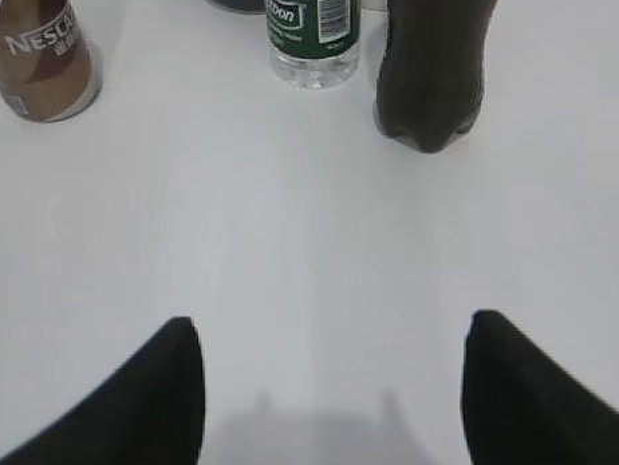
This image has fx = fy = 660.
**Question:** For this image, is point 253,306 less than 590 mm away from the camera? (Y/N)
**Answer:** Y

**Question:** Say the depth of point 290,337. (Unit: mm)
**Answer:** The z-distance from the camera to point 290,337 is 310 mm.

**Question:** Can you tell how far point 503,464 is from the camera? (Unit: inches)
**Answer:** Relative to the camera, point 503,464 sits at a depth of 3.9 in.

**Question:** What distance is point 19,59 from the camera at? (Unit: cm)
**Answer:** The depth of point 19,59 is 35.9 cm.

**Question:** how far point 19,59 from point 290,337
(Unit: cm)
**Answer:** Straight-line distance, point 19,59 to point 290,337: 20.7 cm.

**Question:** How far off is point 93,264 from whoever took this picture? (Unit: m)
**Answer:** The depth of point 93,264 is 0.341 m.

